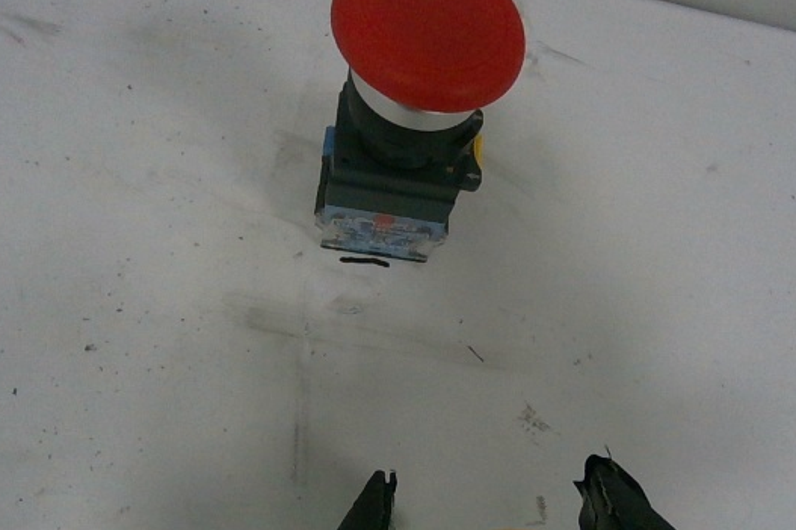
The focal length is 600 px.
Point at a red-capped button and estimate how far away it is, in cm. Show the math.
Position in the image: (437, 43)
Edge pixels: (337, 44), (523, 44)
Apparent size = 523 - 337 = 186 px
Physical size: about 3.6 cm
Depth = focal length * physical size / apparent size = 600 * 3.6 / 186 = 11.6 cm
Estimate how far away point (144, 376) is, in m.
0.16
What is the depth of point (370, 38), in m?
0.11
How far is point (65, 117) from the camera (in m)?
0.18
